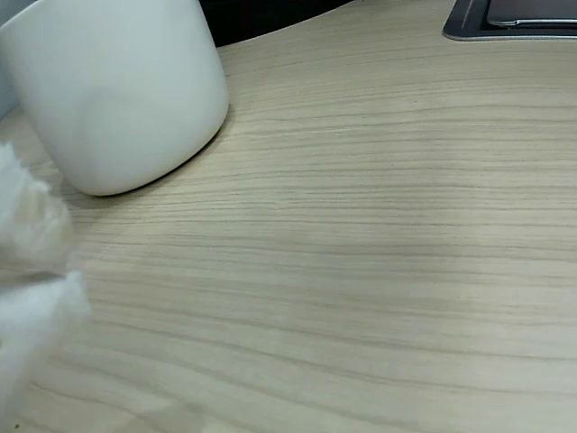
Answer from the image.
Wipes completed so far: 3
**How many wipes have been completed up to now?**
3 wipes

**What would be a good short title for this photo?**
Corner of a Desk

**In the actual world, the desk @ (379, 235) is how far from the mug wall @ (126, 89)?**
It comes to 0.100 m.

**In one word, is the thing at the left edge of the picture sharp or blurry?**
Blurry

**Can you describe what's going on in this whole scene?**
A plain white, rounded container like a cup stands at the upper left of a pale wood-grain surface. Something white and crumpled-looking pokes in from the left edge, and a dark panel with a metallic rim sits in the top right corner. Most of the surface in between is empty.

